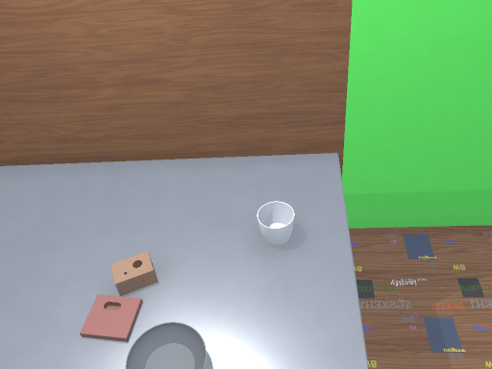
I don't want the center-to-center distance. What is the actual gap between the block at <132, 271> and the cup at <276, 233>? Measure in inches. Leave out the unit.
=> 7.0
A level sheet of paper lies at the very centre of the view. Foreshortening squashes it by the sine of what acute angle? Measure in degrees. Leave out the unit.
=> 43
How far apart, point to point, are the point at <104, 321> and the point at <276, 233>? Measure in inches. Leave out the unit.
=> 11.2
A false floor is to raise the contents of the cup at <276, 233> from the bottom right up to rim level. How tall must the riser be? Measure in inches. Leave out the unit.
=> 1.7
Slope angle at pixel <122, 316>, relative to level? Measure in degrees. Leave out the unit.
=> 0
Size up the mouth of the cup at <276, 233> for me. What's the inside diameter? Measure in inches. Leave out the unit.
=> 2.2
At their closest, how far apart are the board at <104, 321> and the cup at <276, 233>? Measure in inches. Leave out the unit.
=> 8.3
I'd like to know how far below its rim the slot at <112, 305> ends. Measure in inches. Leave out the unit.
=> 0.4
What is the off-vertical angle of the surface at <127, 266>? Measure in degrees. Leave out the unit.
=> 90
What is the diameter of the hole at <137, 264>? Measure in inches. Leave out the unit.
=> 0.6
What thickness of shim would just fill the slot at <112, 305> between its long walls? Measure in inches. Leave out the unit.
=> 0.5
